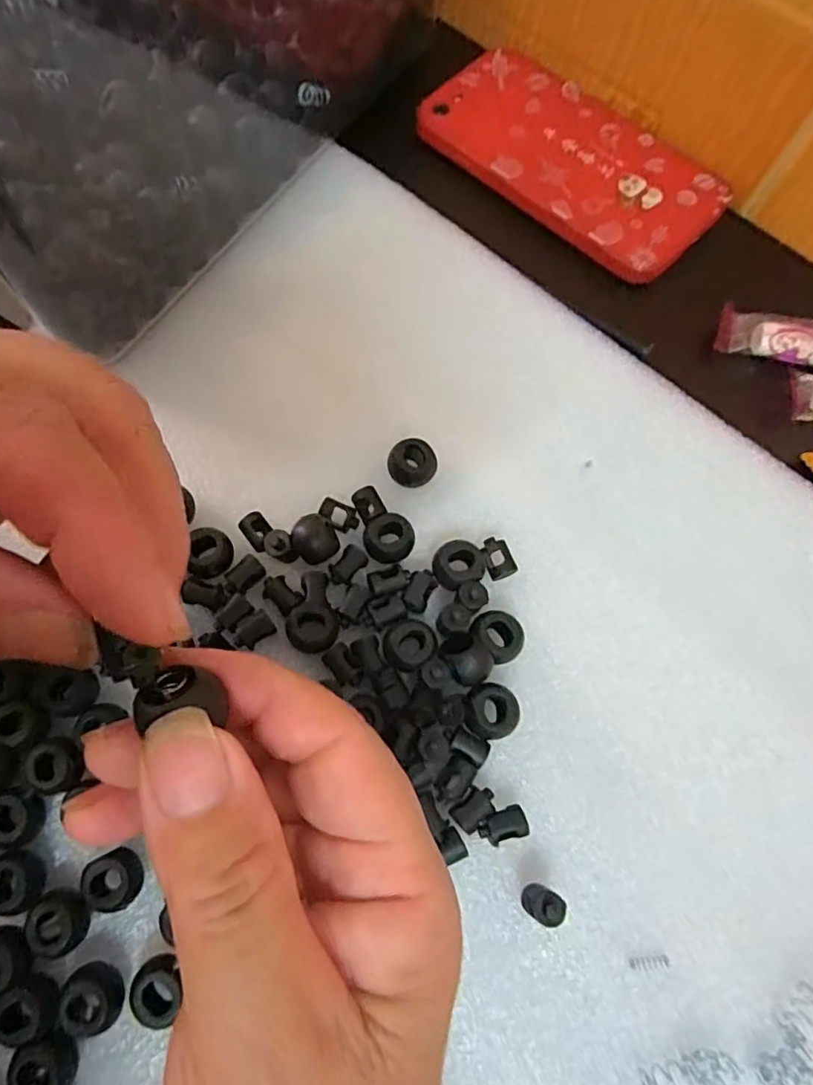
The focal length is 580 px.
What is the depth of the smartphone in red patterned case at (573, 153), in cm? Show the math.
Opposite edges: (449, 78), (690, 246)
Physical span ~ 13.8 cm
Span in the image = sqrt((690 - 449)**2 + (246 - 78)**2) = 294 px
Distance from the camera = focal length * physical span / span in the image = 580 * 13.8 / 294 = 27.2 cm
